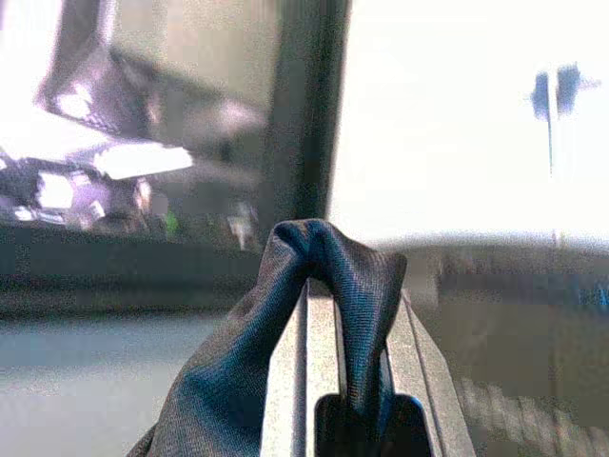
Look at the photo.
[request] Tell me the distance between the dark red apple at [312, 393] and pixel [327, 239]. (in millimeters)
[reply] I can't spot any dark red apple.
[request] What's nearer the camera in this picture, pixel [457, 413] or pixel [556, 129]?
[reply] Pixel [457, 413]
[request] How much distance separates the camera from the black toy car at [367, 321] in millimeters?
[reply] I can't see the black toy car here.
